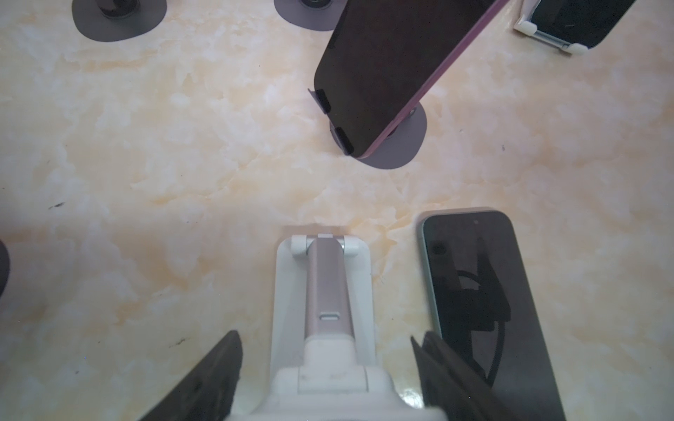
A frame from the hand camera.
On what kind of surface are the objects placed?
A beige, marble-patterned surface
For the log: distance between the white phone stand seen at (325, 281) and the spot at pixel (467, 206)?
13.9 cm
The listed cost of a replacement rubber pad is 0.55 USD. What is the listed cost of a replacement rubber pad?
The listed cost of a replacement rubber pad is 0.55 USD.
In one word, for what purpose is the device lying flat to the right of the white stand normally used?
Communication
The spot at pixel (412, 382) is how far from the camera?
15.3 cm
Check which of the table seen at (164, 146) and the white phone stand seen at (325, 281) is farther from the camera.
the table
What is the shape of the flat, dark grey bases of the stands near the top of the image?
Round, like a disc
